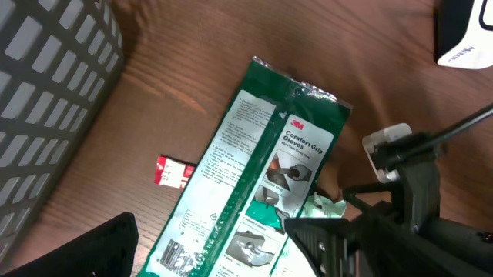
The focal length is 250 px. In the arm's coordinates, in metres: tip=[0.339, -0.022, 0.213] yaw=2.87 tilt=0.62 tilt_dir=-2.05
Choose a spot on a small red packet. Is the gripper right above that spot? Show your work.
Small red packet: at (173, 170)
Going straight down, the gripper lands at: (221, 193)
Gap right in the picture ≈ -0.059 m
Gap up in the picture ≈ 0.026 m
Picture right, in the arm's axes = (cos(yaw), sin(yaw)) = (cos(2.87), sin(2.87)) = (-0.963, 0.268)
Picture up, in the arm's axes = (-sin(yaw), cos(yaw)) = (-0.268, -0.963)
Move = gap right × picture right + gap up × picture up = -0.059 × (-0.963, 0.268) + 0.026 × (-0.268, -0.963) = (0.050, -0.041) m
Target = tip + move = (0.339, -0.022) + (0.050, -0.041) = (0.389, -0.063) m
Length of the move = √(0.050² + (-0.041)²) = 0.065 m
Lined up (within 0.02 m)? 0.065 ≥ 0.02, so no
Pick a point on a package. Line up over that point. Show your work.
Package: at (223, 238)
Going straight down, the gripper lands at: (221, 193)
Gap right in the picture ≈ 0.003 m
Gap up in the picture ≈ -0.050 m
Picture right, in the arm's axes = (cos(yaw), sin(yaw)) = (cos(2.87), sin(2.87)) = (-0.963, 0.268)
Picture up, in the arm's axes = (-sin(yaw), cos(yaw)) = (-0.268, -0.963)
Move = gap right × picture right + gap up × picture up = 0.003 × (-0.963, 0.268) + (-0.050) × (-0.268, -0.963) = (0.011, 0.049) m
Target = tip + move = (0.339, -0.022) + (0.011, 0.049) = (0.350, 0.027) m
Length of the move = √(0.011² + 0.049²) = 0.050 m
Lined up to begin with (within 0.02 m)? 0.050 ≥ 0.02, so no
